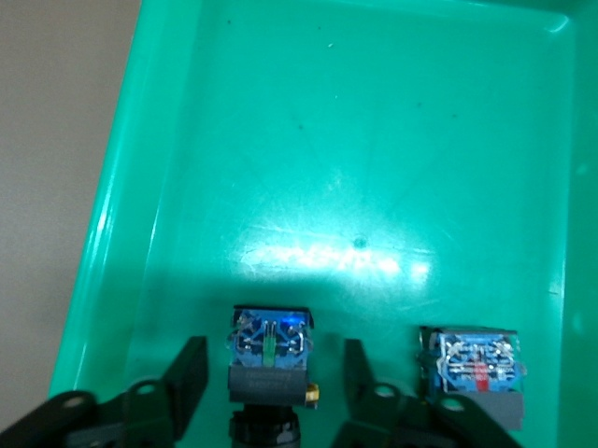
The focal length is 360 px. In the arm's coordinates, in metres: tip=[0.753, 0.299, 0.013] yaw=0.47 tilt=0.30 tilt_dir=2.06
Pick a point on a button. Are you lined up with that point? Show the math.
Button: at (269, 359)
Spot straight below the gripper: (277, 357)
Offset right in the picture ≈ -0.003 m
Offset up in the picture ≈ 0.001 m
Picture right, in the arm's axes = (cos(yaw), sin(yaw)) = (cos(0.47), sin(0.47)) = (0.892, 0.453)
Picture up, in the arm's axes = (-sin(yaw), cos(yaw)) = (-0.453, 0.892)
Move = offset right × picture right + offset up × picture up = -0.003 × (0.892, 0.453) + 0.001 × (-0.453, 0.892) = (-0.003, 0.000) m
Goal = tip + move = (0.753, 0.299) + (-0.003, 0.000) = (0.750, 0.299) m
Distance to move = √((-0.003)² + 0.000²) = 0.003 m
Lined up (within 0.02 m)? 0.003 < 0.02, so yes
